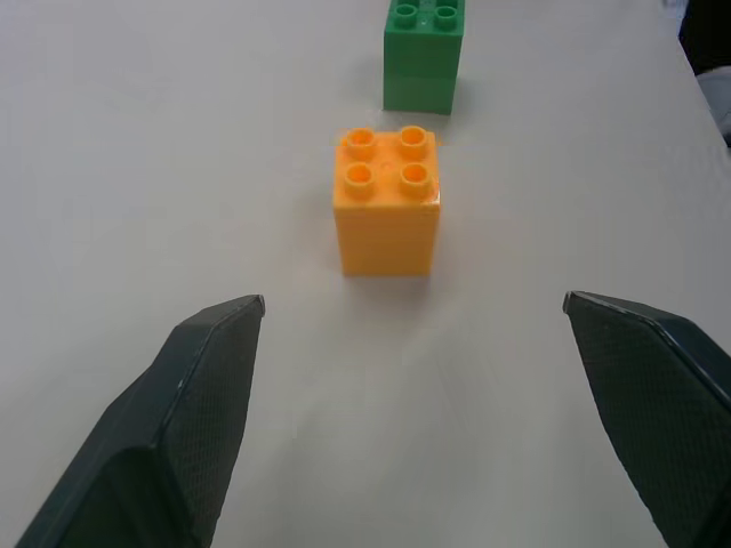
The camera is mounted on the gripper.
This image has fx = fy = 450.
distance camera to the spot at (698, 159) (inches): 7.1
the spot at (438, 381) vs the spot at (645, 409) closest: spot at (645, 409)
camera depth of the spot at (460, 323) (inches): 5.6
depth reading for the spot at (493, 384) (inches): 5.1
